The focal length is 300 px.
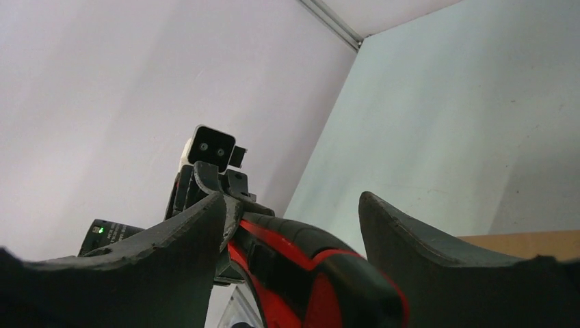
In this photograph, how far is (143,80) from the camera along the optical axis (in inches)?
24.97

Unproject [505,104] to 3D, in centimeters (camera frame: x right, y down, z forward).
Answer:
(30.4, -8.6, 41.5)

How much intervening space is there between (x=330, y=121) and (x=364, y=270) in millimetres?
732

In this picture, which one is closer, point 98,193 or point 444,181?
point 444,181

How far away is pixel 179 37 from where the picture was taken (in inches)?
25.95

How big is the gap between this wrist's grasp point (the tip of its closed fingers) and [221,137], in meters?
0.184

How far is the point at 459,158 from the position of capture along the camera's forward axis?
0.436 m

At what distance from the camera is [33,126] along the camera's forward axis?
1.817 ft

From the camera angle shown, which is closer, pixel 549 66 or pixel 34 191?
pixel 549 66

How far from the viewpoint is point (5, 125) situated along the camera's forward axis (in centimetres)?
53.5

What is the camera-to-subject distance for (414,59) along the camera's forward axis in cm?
61.5

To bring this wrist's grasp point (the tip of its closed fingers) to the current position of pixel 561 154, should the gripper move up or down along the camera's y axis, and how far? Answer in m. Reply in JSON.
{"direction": "up", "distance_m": 0.030}

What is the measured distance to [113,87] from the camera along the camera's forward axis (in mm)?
609

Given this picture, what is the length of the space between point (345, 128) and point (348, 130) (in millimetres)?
11

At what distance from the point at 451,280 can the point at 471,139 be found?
1.455 ft

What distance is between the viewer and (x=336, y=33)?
0.850 m

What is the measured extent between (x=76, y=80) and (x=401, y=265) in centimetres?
70.1

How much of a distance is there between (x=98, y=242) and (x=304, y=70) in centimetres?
67.8

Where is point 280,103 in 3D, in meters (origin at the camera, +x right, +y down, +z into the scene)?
(-0.033, -0.164, 0.791)

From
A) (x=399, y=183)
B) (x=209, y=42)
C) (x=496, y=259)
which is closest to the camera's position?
(x=496, y=259)

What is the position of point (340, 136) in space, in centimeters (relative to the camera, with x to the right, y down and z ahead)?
(11.5, -6.8, 71.2)

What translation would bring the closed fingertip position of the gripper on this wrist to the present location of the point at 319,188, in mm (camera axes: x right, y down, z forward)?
(64, 38, 538)

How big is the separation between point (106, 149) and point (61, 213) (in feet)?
0.499

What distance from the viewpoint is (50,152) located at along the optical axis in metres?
0.570

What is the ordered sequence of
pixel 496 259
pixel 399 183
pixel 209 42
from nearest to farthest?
1. pixel 496 259
2. pixel 399 183
3. pixel 209 42

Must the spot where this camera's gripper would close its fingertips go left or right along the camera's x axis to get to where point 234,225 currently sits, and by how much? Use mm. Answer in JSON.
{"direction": "left", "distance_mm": 33}

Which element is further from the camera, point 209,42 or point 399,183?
point 209,42
